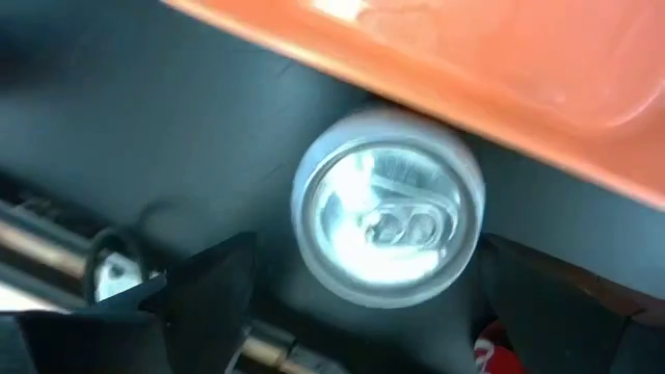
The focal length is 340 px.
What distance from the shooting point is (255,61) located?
0.663 feet

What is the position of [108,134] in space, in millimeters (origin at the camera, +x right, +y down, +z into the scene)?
(-153, -37, 224)

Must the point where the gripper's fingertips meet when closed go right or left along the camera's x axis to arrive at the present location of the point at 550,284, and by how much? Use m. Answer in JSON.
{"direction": "right", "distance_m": 0.037}

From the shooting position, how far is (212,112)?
21.3cm

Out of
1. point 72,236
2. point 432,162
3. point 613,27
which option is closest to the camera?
point 432,162

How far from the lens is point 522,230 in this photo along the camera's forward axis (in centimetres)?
20.6

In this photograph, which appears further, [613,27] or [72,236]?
[72,236]

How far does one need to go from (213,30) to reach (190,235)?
0.136 metres

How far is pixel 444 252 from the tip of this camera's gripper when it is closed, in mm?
25

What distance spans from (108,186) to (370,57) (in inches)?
7.80

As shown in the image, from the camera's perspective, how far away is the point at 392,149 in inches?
4.06

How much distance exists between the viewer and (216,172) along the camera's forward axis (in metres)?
0.224

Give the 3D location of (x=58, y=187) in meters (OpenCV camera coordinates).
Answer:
(-0.196, -0.002, 0.236)

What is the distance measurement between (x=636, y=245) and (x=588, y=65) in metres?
0.113

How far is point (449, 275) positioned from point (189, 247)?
193 mm

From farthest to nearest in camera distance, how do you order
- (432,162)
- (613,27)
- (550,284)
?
(613,27) → (432,162) → (550,284)

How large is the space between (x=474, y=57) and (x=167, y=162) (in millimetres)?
204

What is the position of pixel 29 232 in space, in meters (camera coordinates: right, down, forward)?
(-0.206, 0.028, 0.224)

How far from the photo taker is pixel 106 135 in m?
0.224

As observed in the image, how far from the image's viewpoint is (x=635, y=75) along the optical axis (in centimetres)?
18.6

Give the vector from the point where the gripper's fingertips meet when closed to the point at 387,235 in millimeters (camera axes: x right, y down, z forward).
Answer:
(7, -4, 1)

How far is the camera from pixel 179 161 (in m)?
0.224

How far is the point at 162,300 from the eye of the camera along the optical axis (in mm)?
62

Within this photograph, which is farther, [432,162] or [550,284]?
[432,162]

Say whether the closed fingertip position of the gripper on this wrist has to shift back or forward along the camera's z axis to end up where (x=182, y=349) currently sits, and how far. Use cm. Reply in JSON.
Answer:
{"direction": "back", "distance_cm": 4.4}

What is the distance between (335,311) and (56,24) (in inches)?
10.13
